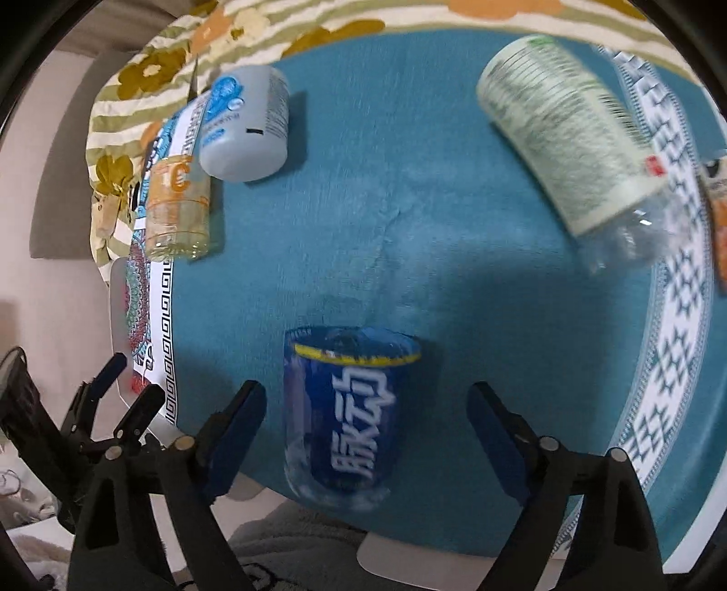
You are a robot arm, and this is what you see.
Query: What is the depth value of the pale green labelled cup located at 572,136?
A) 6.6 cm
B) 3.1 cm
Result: A
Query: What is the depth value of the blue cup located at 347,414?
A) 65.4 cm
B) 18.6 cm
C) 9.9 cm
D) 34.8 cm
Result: C
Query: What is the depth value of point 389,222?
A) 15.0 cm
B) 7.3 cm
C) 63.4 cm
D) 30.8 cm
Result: A
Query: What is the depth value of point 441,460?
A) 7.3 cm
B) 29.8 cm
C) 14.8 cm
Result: C
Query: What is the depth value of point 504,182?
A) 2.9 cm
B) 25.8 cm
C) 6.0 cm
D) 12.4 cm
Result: D
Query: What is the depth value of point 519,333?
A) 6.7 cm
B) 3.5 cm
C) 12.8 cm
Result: C
